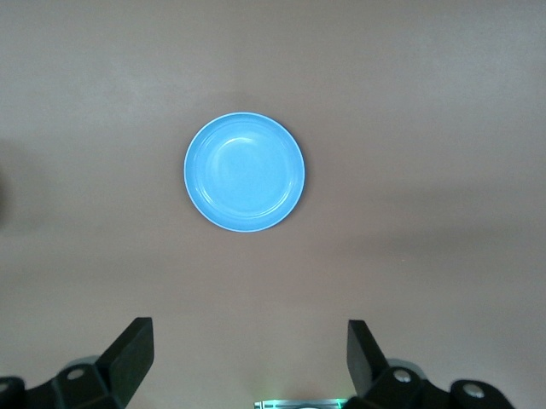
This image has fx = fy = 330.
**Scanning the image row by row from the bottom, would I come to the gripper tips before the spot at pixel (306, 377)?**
No.

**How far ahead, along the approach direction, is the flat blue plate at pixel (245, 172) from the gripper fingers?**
Approx. 0.411 metres.

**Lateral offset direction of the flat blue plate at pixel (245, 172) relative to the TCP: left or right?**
Left!

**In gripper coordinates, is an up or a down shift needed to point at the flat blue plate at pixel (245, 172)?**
Up.

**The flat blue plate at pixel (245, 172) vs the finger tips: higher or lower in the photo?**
Higher.

